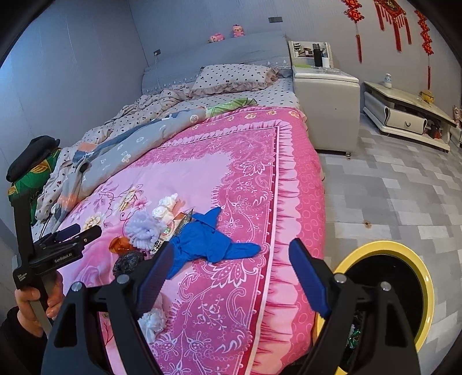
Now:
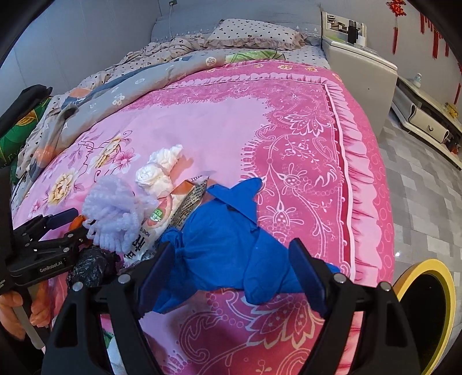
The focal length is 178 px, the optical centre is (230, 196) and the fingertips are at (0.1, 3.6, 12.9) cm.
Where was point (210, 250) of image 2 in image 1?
[190, 240]
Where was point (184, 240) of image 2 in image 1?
[180, 239]
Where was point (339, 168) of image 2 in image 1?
[271, 192]
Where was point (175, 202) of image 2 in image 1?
[176, 223]
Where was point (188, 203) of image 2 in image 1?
[183, 224]
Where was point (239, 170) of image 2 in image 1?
[210, 204]
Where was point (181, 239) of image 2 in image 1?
[179, 240]
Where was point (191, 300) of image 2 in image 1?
[184, 268]
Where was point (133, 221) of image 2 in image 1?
[155, 233]
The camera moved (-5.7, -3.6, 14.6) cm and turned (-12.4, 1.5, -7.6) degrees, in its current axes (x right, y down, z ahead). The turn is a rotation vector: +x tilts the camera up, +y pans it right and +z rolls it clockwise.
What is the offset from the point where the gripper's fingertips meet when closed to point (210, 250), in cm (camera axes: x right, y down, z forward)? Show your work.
In image 1: (190, 240)
Lens distortion: small
With the camera's turn undone = (190, 240) rotated by (12.4, -1.5, 7.6) degrees = (183, 195)
Parallax in y = 195 − 250 = -55 px
Pixels from centre = 195 − 196 = -1 px
Depth = (focal length × move down − pixels from centre × move ahead) / parallax = (178 × (-3.6) − (-1) × 14.6) / (-55) = (-640.8 − (-14.6)) / (-55) = -626.2 / (-55) = 11.4 cm
Right of the camera ≈ -1.4 cm
Down from the camera ≈ 3.6 cm
From the fingertips = (right, down, depth) − fingertips = (-1.4, 3.6, 11.4) − (0.1, 3.6, 12.9) = (-1.5, 0.0, -1.5) cm
Between the fingers? yes
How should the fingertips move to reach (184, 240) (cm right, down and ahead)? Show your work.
In image 1: (180, 239)
Lens distortion: small
With the camera's turn undone = (180, 239) rotated by (12.4, -1.5, 7.6) degrees = (174, 193)
Parallax in y = 193 − 240 = -47 px
Pixels from centre = 193 − 196 = -3 px
Depth = (focal length × move down − pixels from centre × move ahead) / parallax = (178 × (-3.6) − (-3) × 14.6) / (-47) = (-640.8 − (-43.8)) / (-47) = -597 / (-47) = 12.7 cm
Right of the camera = (x − centre x) × depth / focal length = (184 − 230) × 12.7 / 178 = -3.3 cm
Down from the camera = (y − centre y) × depth / focal length = (240 − 196) × 12.7 / 178 = 3.1 cm
From the fingertips = (right, down, depth) − fingertips = (-3.3, 3.1, 12.7) − (0.1, 3.6, 12.9) = (-3.4, -0.5, -0.2) cm
Between the fingers? maybe
